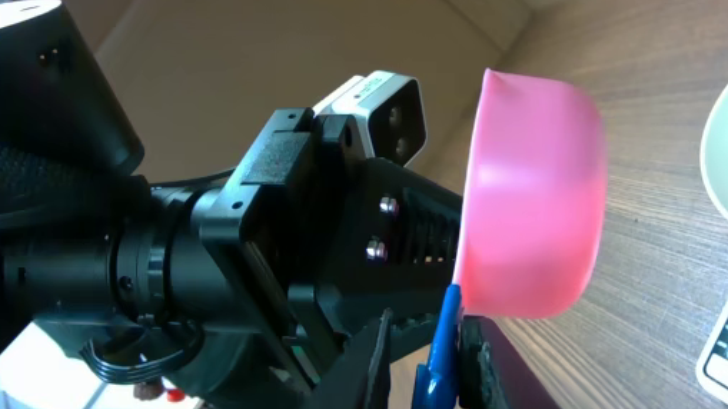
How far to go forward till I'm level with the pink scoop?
1.0 inches.
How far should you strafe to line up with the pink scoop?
Right by 1.0 inches.
